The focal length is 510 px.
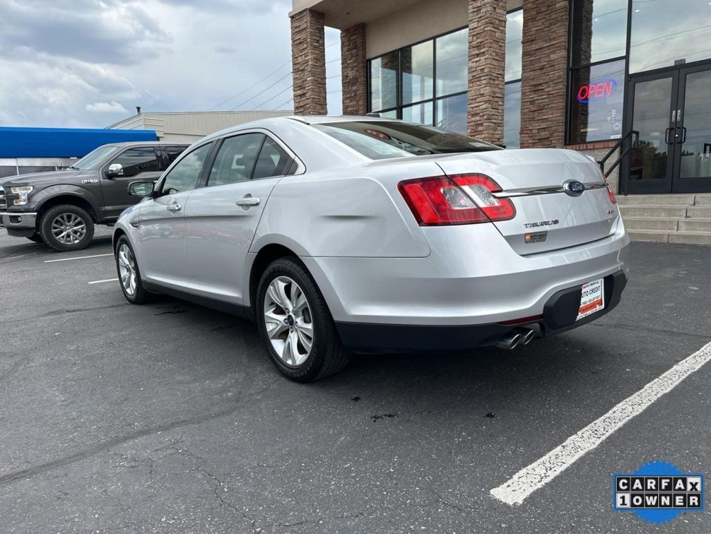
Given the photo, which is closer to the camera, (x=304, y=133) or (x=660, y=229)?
(x=304, y=133)

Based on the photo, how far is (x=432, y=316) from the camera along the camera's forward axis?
93.1 inches

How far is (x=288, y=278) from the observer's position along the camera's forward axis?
117 inches

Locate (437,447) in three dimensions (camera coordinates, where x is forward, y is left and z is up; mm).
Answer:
(2371, -384, -842)

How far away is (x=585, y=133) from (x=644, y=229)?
3.26 meters

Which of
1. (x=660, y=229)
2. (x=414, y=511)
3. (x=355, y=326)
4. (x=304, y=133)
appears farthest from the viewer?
(x=660, y=229)

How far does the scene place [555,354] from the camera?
3.43 m

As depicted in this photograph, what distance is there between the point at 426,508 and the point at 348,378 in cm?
129

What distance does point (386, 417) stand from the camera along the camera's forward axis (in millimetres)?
2689

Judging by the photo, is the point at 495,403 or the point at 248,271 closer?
the point at 495,403

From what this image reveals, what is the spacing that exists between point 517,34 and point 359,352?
11.6 m

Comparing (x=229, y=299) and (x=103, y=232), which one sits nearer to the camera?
(x=229, y=299)

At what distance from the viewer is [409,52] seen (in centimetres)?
1455

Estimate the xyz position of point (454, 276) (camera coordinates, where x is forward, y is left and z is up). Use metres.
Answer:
(2.28, -0.44, -0.04)

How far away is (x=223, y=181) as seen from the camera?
12.4ft

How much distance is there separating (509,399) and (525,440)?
43cm

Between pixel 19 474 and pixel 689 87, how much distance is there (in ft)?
37.8

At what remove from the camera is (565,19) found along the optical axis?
35.8 ft

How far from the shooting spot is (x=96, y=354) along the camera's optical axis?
12.7 ft

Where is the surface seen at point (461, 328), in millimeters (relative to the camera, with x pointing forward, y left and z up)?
(2326, -487, -279)

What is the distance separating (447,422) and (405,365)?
0.80 m

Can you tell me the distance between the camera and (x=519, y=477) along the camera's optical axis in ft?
6.91

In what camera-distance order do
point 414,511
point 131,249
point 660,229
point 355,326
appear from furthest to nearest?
point 660,229 → point 131,249 → point 355,326 → point 414,511
